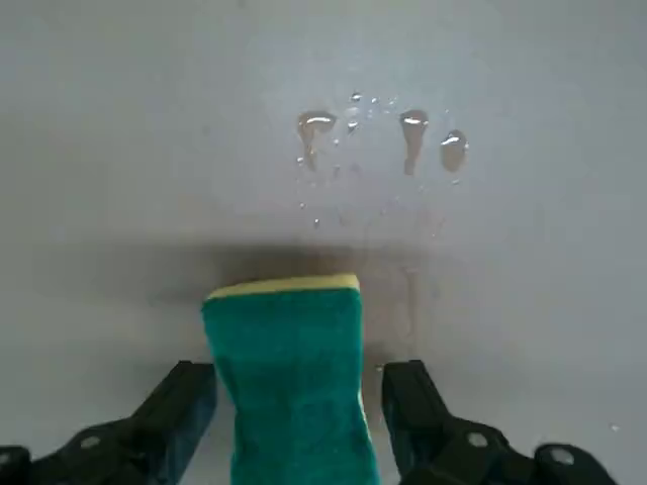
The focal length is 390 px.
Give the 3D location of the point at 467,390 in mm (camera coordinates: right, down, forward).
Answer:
(72, 74, 200)

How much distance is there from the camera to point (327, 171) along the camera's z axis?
183 mm

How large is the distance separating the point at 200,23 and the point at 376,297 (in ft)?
0.491

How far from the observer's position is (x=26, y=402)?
20.2cm

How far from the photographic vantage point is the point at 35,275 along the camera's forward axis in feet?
0.627

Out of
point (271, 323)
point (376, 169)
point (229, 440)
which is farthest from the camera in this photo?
point (229, 440)

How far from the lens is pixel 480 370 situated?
0.198 m

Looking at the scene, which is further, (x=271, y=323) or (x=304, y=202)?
(x=304, y=202)

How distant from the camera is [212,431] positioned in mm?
205

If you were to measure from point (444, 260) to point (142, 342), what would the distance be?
15.6 centimetres

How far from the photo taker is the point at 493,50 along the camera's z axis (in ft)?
0.572

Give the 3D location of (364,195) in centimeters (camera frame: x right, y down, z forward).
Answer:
(1.8, -2.4, 18.5)

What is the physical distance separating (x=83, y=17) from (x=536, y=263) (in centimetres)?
23.8

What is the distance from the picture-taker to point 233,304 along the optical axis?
16.1 cm

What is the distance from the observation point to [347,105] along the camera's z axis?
178 millimetres

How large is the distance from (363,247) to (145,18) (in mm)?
143

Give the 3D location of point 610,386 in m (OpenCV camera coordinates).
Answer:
(0.146, 0.072, 0.199)

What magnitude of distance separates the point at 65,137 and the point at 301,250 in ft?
0.401

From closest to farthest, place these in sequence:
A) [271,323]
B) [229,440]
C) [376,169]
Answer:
[271,323] → [376,169] → [229,440]

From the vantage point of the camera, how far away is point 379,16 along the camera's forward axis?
0.565 feet

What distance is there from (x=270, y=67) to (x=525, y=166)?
0.414 feet

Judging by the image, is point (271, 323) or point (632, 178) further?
point (632, 178)

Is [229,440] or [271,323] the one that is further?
[229,440]
